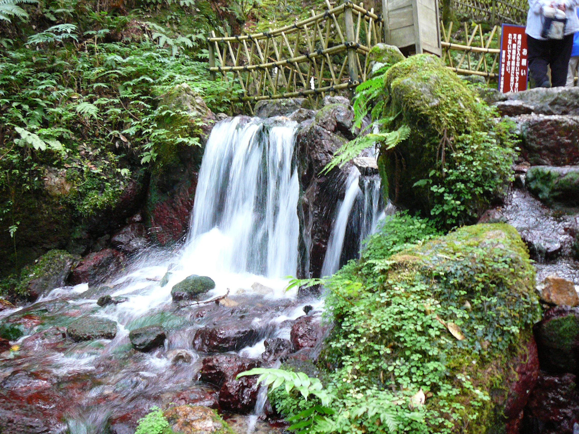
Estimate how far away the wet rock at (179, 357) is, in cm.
469.5
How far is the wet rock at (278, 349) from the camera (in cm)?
442.6
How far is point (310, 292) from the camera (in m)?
6.22
